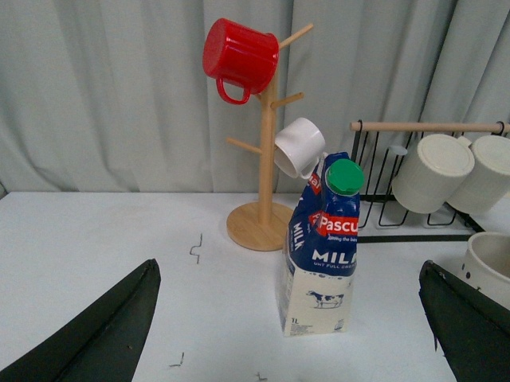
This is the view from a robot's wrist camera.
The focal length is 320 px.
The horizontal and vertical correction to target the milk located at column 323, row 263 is 0.05 m to the right and 0.13 m down.
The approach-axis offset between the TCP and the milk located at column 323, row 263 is 0.14 m.
